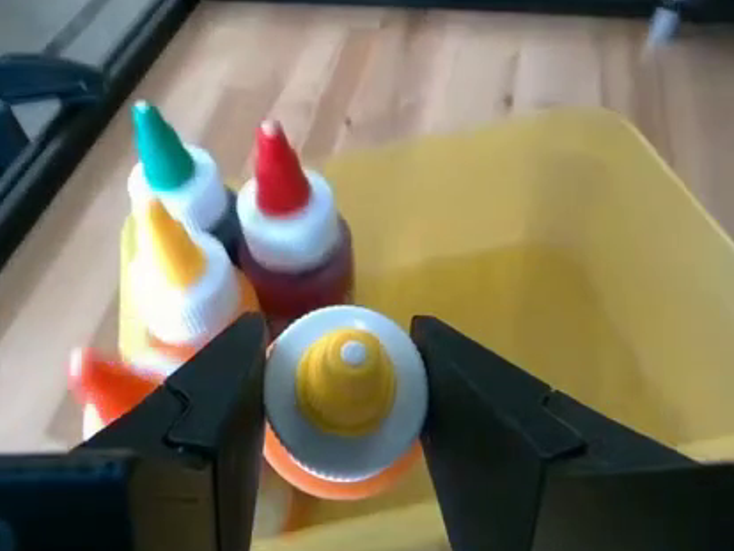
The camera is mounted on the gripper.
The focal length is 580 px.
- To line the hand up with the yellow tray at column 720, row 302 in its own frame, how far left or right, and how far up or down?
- The in-plane displacement from the gripper axis to the yellow tray at column 720, row 302 amounts to 12.3 cm to the right and 2.2 cm down.
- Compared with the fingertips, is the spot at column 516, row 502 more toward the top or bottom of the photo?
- The spot at column 516, row 502 is nearer the bottom of the photo than the fingertips.
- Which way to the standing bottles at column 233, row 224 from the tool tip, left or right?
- The standing bottles at column 233, row 224 lie to the gripper's left.
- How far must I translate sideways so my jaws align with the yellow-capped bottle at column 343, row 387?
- The lateral move that lines the hand up with the yellow-capped bottle at column 343, row 387 is 0.3 cm to the left.
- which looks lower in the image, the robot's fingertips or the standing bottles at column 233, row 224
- The robot's fingertips are lower in the image.
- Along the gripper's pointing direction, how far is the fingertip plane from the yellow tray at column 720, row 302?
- To be level with the yellow tray at column 720, row 302, the gripper must still advance 6.7 cm.
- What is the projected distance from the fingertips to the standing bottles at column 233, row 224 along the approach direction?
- The forward offset of the standing bottles at column 233, row 224 from the gripper's fingertips along the gripper's pointing direction is 7.2 cm.
